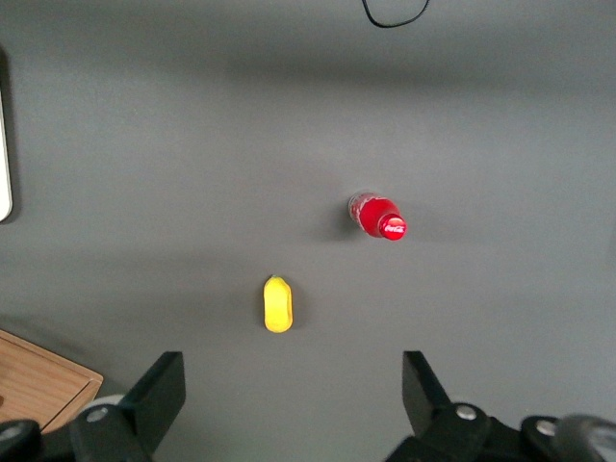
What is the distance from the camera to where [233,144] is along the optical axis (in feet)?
1.866

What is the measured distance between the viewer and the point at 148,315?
613 mm

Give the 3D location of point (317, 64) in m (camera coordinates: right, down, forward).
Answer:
(0.005, -0.238, 0.555)

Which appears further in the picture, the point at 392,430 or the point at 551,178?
the point at 392,430

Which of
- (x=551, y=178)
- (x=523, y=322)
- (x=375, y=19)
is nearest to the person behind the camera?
(x=375, y=19)

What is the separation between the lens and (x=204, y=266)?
60.0 cm

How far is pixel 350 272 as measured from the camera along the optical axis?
24.16 inches

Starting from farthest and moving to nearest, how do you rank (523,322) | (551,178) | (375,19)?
(523,322) > (551,178) > (375,19)

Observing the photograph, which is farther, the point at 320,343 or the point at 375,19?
the point at 320,343

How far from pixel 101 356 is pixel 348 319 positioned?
405 mm

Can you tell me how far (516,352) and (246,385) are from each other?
465mm

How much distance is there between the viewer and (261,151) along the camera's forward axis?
57.3 centimetres

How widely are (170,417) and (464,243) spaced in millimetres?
565

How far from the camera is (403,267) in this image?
615mm

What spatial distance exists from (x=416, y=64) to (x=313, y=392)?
55.0 cm

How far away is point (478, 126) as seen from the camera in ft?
1.914

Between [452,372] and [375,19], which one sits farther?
[452,372]

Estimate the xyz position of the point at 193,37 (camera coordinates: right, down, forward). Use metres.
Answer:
(-0.168, -0.268, 0.537)

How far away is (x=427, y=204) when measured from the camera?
1.968ft

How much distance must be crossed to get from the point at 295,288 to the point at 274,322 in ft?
0.225

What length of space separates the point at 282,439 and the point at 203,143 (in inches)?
20.33

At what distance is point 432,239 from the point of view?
2.002 feet

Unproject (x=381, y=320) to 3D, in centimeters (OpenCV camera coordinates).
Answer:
(11.3, 15.4, 63.4)
